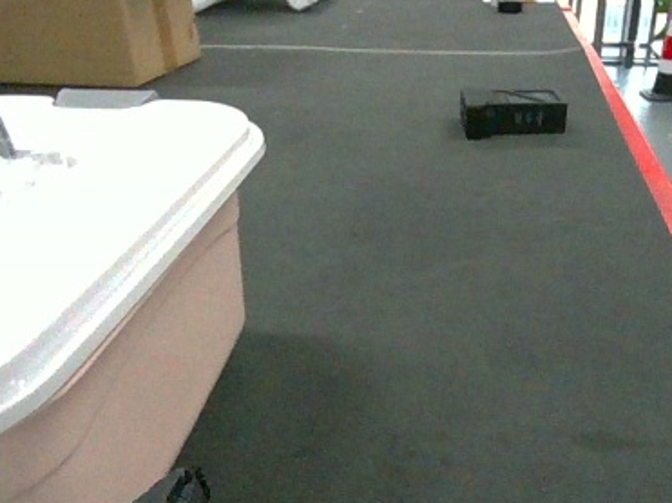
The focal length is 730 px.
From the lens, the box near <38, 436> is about 26.7 cm away.
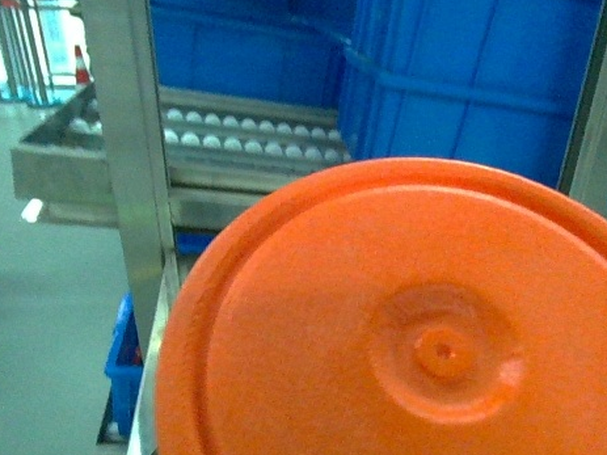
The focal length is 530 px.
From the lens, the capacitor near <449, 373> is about 6.7 cm away.
